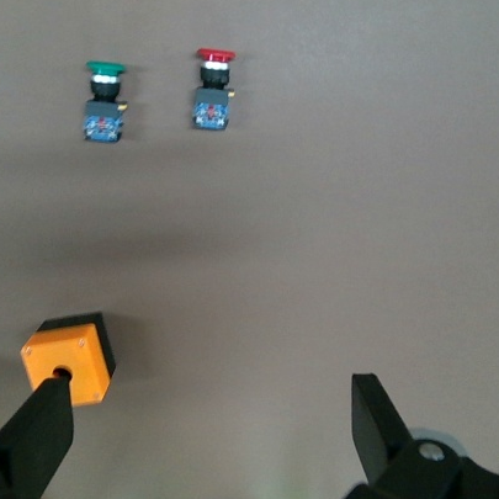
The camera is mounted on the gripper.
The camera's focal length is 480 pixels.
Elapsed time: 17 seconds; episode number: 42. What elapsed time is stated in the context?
17 seconds
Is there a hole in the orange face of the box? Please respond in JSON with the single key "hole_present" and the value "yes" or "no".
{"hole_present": "yes"}
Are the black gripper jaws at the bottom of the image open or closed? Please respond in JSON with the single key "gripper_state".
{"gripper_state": "open"}
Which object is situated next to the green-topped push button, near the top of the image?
The red-topped push button
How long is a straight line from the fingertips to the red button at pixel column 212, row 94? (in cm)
36.0 centimeters
